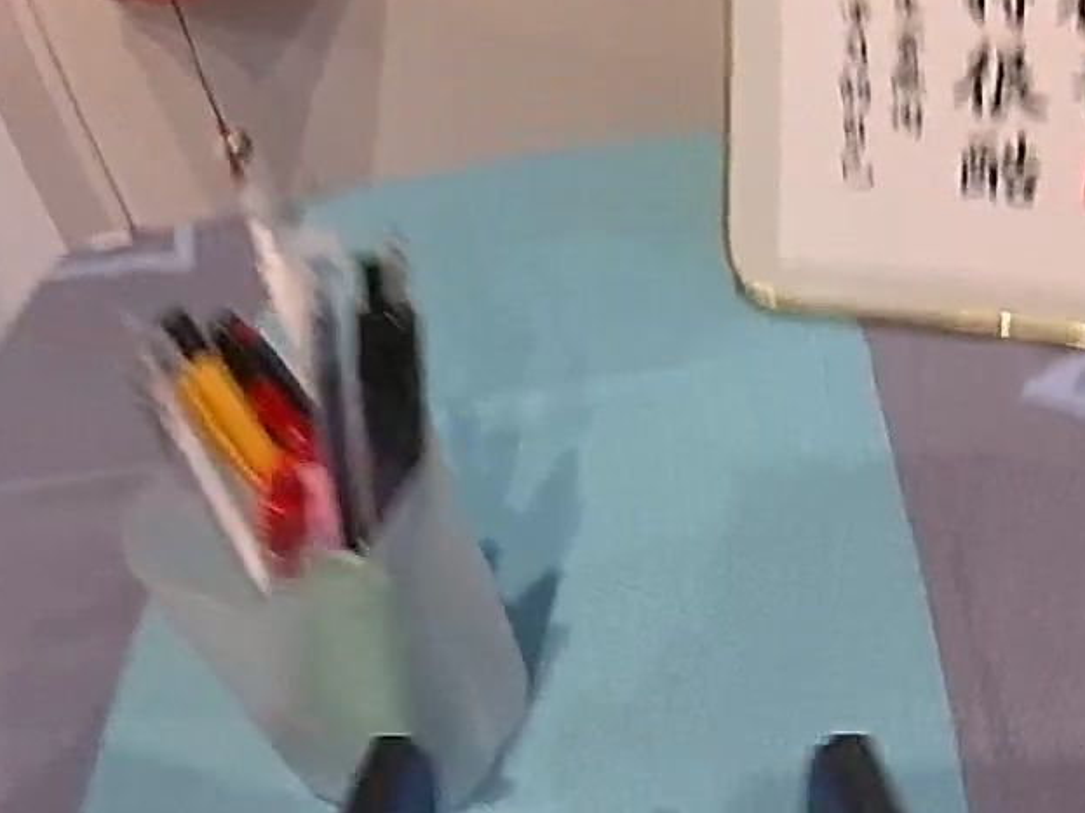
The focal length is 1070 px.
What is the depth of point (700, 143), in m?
0.493
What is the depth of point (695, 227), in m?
0.439
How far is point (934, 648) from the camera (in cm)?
27.8
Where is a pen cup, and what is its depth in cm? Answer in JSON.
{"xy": [396, 636], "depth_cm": 22.7}
